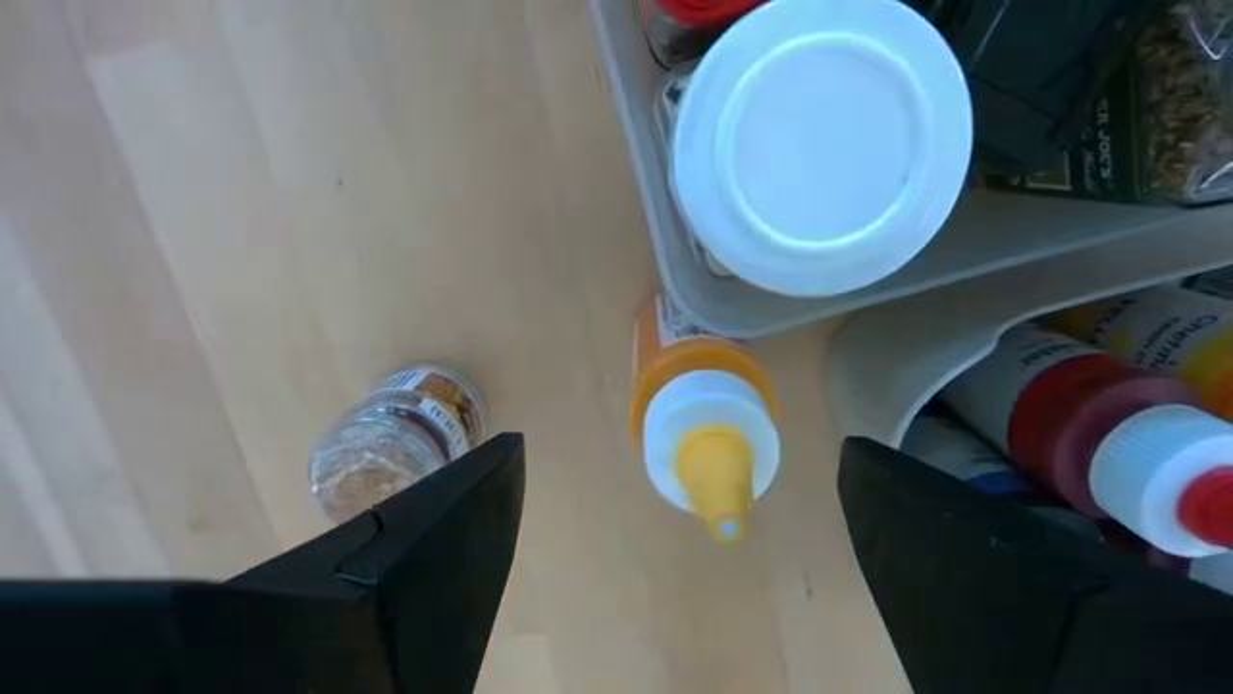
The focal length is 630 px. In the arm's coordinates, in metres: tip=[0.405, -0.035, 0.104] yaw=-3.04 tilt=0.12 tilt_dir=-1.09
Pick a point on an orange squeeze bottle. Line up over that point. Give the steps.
Orange squeeze bottle: pixel (704, 417)
Going straight down, the gripper lands at: (677, 437)
Gap right in the picture ~ 0.005 m
Gap up in the picture ~ 0.003 m
Picture right, in the arm's axes = (cos(yaw), sin(yaw)) = (cos(-3.04), sin(-3.04)) = (-0.995, -0.101)
Picture up, in the arm's axes = (-sin(yaw), cos(yaw)) = (0.101, -0.995)
Move = gap right * picture right + gap up * picture up = 0.005 * (-0.995, -0.101) + 0.003 * (0.101, -0.995) = (-0.005, -0.003) m
Goal = tip + move = (0.405, -0.035) + (-0.005, -0.003) = (0.400, -0.038) m
Length of the move = sqrt((-0.005)**2 + (-0.003)**2) = 0.006 m
Already lined up (within 0.02 m)? 0.006 < 0.02, so yes
